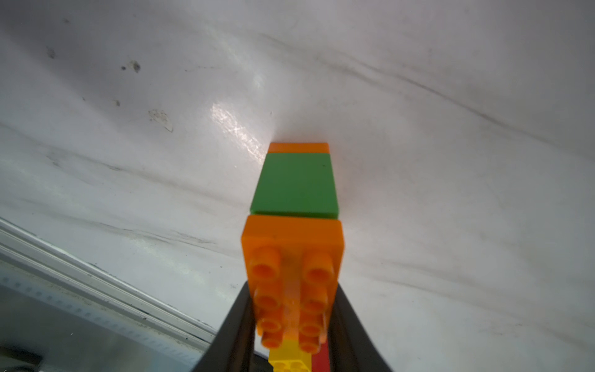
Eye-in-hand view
Query: Jaw opening for the orange brick at <292, 247>? I need it in centimeters.
Result: 3.1 centimetres
Query: Tell me the distance between the camera and the orange brick at <292, 247>. I need it in centimeters.
Result: 6.5 centimetres
Query: What's the camera depth reading for the green brick at <286, 190>? I need it in centimeters.
Result: 8.2 centimetres
